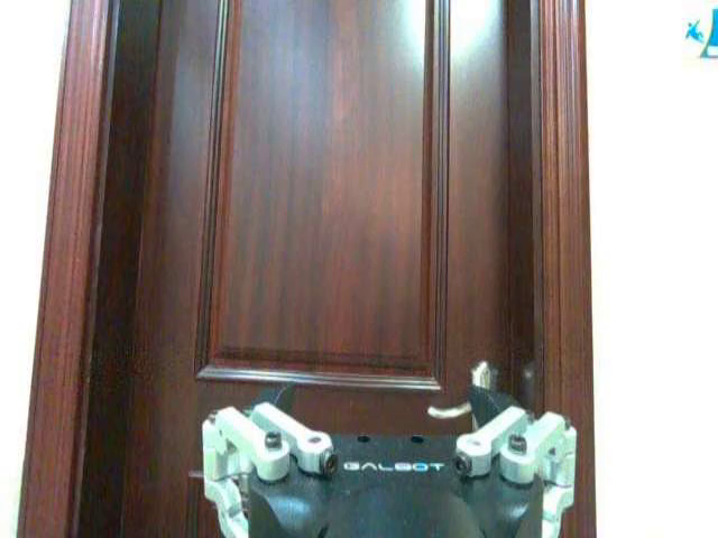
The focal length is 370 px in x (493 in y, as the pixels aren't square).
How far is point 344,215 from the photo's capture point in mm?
660

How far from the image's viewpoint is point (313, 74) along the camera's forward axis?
0.681 meters

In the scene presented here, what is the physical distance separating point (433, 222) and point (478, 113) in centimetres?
17.2

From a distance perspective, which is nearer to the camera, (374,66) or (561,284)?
(561,284)

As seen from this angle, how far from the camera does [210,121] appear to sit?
679 millimetres

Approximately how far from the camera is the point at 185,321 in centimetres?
65.3

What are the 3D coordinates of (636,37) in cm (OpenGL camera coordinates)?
(42.7, 27.8, -56.7)

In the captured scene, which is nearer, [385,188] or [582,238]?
[582,238]

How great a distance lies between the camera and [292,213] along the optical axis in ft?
2.179

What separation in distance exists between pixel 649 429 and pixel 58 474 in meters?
0.860

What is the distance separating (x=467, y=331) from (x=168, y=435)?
1.775 feet

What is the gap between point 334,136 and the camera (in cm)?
67.1

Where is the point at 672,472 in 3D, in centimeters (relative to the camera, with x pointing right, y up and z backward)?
(44.0, -21.2, -51.7)

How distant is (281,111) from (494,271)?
0.445m

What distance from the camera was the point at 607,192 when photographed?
0.550 meters

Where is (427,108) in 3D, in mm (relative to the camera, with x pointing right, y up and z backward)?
(118, 228, -668)

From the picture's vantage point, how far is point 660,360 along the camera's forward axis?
1.733 feet

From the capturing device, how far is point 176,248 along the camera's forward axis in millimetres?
663

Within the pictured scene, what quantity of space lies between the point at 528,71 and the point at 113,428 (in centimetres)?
81.1

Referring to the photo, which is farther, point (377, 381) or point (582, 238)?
point (377, 381)

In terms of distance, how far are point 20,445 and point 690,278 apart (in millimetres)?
1035
